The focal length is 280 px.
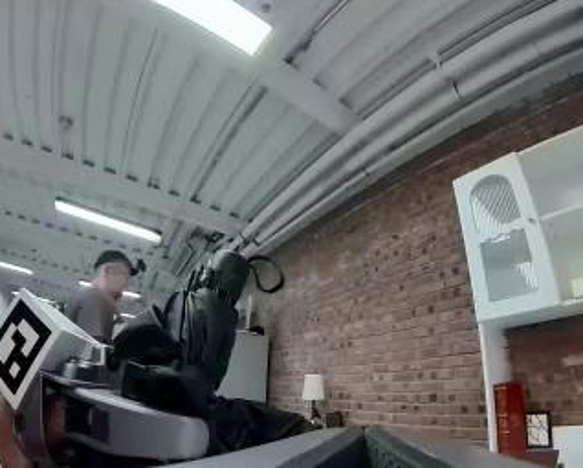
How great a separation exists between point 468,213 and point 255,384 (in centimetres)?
233.8

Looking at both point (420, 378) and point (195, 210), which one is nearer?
point (420, 378)

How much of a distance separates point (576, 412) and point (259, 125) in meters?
2.775

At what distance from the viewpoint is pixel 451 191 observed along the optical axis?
1.499 m

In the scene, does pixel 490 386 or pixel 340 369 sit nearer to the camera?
pixel 490 386

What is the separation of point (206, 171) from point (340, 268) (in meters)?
1.779

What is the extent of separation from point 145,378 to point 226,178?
9.973ft

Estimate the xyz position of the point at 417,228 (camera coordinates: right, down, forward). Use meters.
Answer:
(0.782, -0.053, 1.638)

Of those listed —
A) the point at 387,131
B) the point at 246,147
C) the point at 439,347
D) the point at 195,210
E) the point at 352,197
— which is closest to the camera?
the point at 439,347

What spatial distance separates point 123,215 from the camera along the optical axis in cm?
392.4

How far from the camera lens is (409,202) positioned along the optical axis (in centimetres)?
177.6

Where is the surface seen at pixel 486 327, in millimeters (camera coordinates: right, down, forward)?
(720, 336, 824)

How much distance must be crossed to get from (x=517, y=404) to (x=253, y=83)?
2481 millimetres

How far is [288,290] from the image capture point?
276.4cm

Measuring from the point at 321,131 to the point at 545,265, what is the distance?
200.3cm

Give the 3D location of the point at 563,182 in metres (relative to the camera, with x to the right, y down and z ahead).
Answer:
(1.173, -0.294, 0.873)

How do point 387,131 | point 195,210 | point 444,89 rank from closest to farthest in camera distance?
point 444,89 < point 387,131 < point 195,210

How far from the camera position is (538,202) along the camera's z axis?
2.737ft

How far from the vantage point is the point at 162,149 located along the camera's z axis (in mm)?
2818

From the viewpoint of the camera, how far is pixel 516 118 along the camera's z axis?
127.8cm

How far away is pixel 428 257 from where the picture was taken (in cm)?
147.8

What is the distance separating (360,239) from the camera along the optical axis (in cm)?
208.7

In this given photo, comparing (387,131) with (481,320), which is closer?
(481,320)
